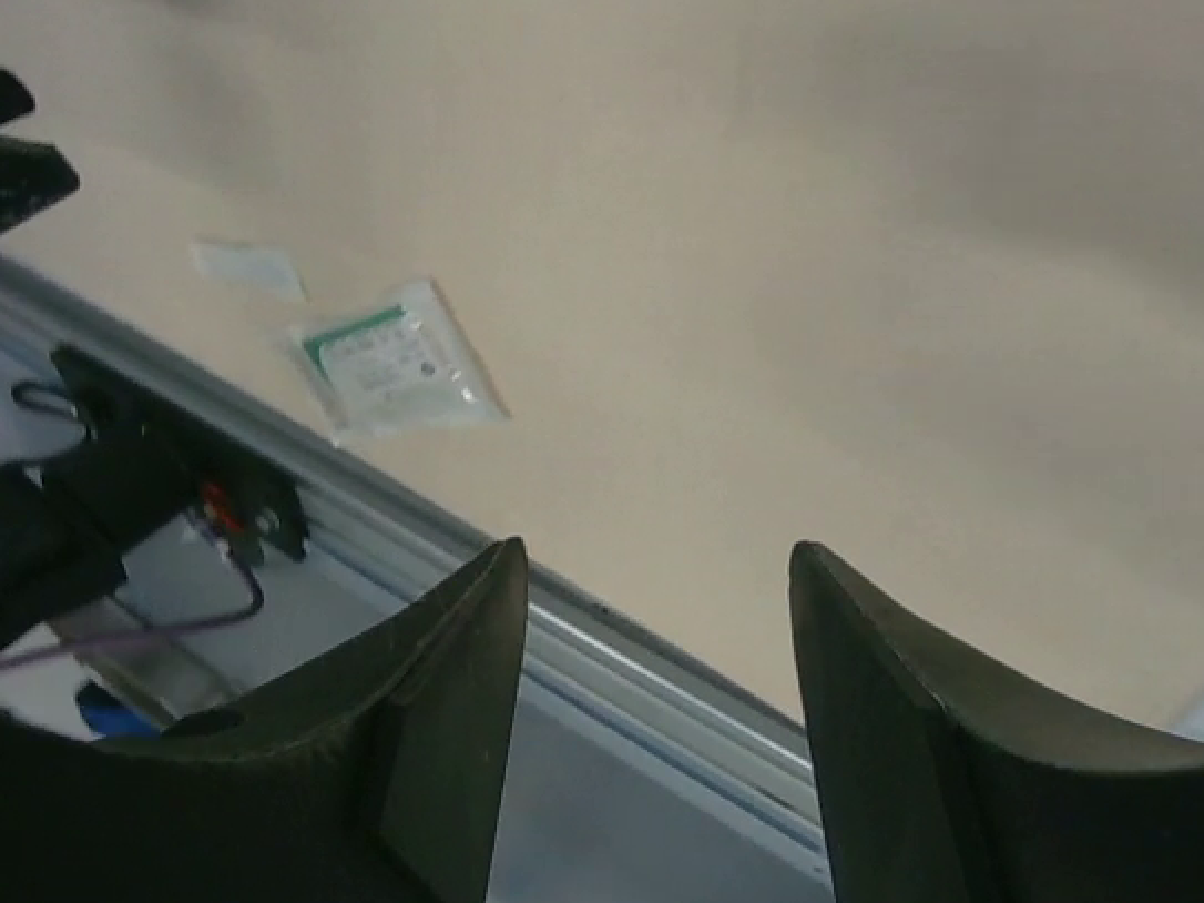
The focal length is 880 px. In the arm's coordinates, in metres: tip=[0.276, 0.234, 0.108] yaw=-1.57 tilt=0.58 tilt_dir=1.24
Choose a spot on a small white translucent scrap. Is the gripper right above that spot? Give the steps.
Small white translucent scrap: pixel (260, 267)
Spot straight below the gripper: (865, 312)
Error right in the image ≈ -0.249 m
Error up in the image ≈ -0.058 m (measured in the arm's xy plane; from this camera angle, the point appears above the landing spot)
Image right, in the arm's axes = (cos(yaw), sin(yaw)) = (cos(-1.57), sin(-1.57)) = (0.001, -1.000)
Image up, in the arm's axes = (-sin(yaw), cos(yaw)) = (1.000, 0.001)
Move = error right × image right + error up × image up = -0.249 × (0.001, -1.000) + (-0.058) × (1.000, 0.001) = (-0.058, 0.249) m
Target = tip + move = (0.276, 0.234) + (-0.058, 0.249) = (0.218, 0.483) m
Length of the move = √((-0.058)² + 0.249²) = 0.256 m
Lined up (within 0.02 m)? 0.256 ≥ 0.02, so no
